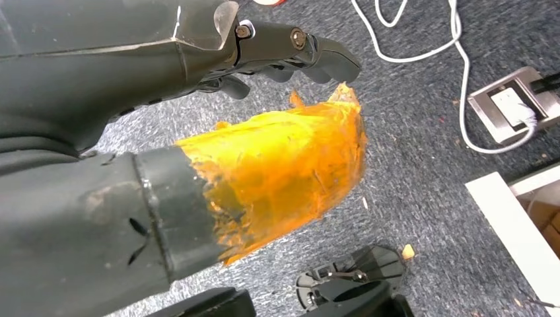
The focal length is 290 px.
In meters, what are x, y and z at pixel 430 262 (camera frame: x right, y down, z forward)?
(0.310, 0.220, 0.585)

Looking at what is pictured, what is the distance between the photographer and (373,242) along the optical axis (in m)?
0.640

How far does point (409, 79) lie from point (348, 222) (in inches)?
14.05

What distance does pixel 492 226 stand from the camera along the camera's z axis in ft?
1.785

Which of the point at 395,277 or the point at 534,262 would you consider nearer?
the point at 534,262

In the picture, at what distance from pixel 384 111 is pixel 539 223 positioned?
0.352 meters

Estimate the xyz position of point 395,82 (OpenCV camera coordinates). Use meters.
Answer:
(0.267, -0.172, 0.658)

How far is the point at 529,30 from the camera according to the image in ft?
1.865

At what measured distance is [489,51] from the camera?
589mm

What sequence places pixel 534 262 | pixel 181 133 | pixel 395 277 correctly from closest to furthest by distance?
pixel 534 262 < pixel 395 277 < pixel 181 133

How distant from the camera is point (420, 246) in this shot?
595 mm

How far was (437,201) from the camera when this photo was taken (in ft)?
1.945

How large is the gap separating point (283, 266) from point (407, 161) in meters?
0.397

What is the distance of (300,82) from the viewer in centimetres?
74.9

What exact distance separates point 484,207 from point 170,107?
3.018 feet

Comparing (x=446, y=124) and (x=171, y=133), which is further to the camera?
(x=171, y=133)

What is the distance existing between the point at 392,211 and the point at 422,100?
0.836 feet

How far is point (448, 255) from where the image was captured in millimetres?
574

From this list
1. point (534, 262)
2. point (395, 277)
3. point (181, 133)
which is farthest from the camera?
point (181, 133)

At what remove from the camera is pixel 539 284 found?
1.609ft

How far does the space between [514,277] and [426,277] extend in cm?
14.9

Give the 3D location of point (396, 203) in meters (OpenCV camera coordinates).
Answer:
(0.256, 0.104, 0.626)
